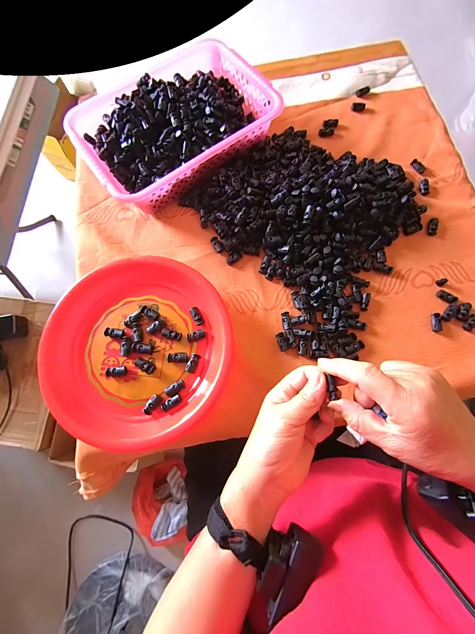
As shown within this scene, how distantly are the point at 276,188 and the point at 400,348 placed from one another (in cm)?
30.5

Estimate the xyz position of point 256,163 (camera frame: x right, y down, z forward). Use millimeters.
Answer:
(33, -268, 462)

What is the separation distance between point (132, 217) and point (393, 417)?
0.468 meters

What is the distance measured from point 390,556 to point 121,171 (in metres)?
0.573

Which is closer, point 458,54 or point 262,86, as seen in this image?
point 262,86

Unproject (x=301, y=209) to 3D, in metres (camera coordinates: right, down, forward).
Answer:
(0.098, -0.164, 0.403)

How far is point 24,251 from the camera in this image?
0.945m

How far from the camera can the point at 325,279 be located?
1.294 feet

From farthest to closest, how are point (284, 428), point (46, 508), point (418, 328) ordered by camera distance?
point (46, 508) > point (418, 328) > point (284, 428)

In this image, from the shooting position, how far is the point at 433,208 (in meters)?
0.430

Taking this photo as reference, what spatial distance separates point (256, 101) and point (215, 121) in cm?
8.9

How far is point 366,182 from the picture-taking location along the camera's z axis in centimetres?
42.0

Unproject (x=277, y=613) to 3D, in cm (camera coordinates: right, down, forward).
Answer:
(3.4, 24.9, 22.2)

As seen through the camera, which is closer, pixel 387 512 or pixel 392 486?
pixel 387 512

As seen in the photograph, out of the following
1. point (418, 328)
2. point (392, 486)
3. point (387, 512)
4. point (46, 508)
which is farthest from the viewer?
point (46, 508)

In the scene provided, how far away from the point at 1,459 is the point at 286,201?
3.939ft

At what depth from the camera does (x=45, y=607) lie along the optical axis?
0.861 metres

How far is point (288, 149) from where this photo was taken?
46.3 centimetres

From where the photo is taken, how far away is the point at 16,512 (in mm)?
911

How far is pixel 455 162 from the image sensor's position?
460 millimetres

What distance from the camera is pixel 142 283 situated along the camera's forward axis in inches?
15.82

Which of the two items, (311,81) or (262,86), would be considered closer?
(262,86)

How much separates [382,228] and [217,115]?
12.56 inches
